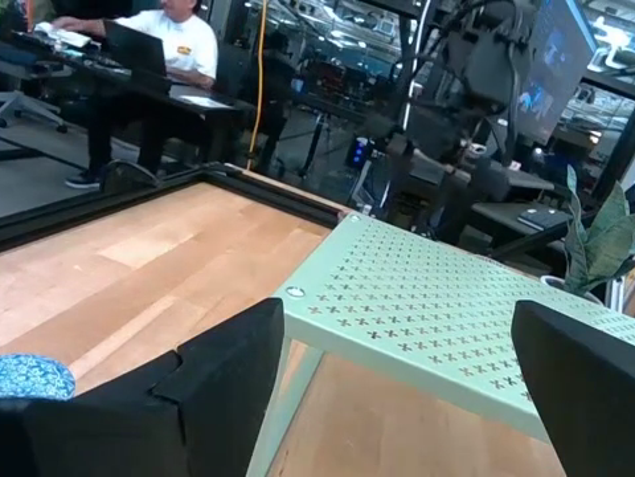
Looking at this photo, is the table at [459, 313] or the surface at [122, 225] farther from where the picture was taken? Format: JSON

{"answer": "surface at [122, 225]"}

Which has the larger distance to the camera, the surface at [340, 427] or the surface at [7, 137]? Format: JSON

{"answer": "surface at [7, 137]"}

Quick check: how far is the surface at [296, 353] from the table at [459, 313] (centimeters)? Format: JSON

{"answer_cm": 19.3}

Report the depth value at the surface at [296, 353]. In centimeters, please. Format: JSON

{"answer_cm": 40.9}

Depth estimate for the surface at [488, 370], please. In centimeters, please. Format: JSON

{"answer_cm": 20.9}

Depth reading at the surface at [287, 160] (centimeters)? Format: JSON

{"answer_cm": 305.3}

Guess how far the surface at [318, 229] is from the lens. In centimeters, please. Format: JSON

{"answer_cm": 74.1}

